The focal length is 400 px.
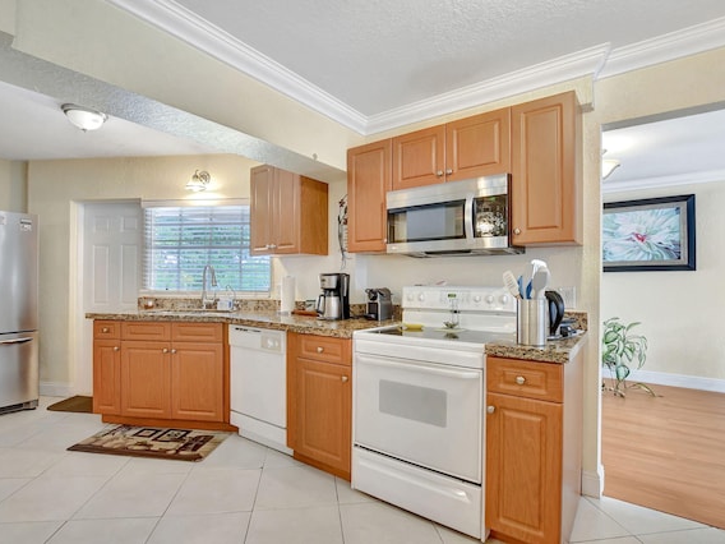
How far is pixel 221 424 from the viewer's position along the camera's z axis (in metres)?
3.18

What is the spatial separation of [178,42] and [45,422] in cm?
339

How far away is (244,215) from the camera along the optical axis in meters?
4.02

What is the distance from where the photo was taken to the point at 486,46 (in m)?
2.13

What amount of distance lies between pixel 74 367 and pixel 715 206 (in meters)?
7.18

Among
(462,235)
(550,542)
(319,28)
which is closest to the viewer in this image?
(550,542)

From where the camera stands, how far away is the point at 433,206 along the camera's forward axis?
2.54 m

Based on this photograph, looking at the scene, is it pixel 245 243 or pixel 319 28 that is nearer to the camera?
pixel 319 28

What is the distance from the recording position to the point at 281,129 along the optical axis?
99.8 inches

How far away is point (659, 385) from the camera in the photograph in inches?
185

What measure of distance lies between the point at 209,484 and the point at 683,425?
376cm

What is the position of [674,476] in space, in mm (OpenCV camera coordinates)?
(1939, 1274, 2480)

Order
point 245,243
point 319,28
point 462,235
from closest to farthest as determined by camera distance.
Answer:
point 319,28 < point 462,235 < point 245,243

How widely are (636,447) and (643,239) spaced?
2856 millimetres

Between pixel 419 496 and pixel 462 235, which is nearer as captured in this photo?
pixel 419 496

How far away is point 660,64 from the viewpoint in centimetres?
214

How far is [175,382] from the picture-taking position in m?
3.19

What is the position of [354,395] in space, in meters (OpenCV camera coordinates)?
(-0.05, 0.72, 2.32)

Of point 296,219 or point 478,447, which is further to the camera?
point 296,219

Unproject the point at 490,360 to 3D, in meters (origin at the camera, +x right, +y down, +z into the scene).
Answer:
(0.59, 0.41, 1.84)

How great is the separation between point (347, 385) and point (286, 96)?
1854 mm

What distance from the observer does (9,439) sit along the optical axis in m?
3.03

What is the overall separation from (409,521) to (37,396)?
383 centimetres
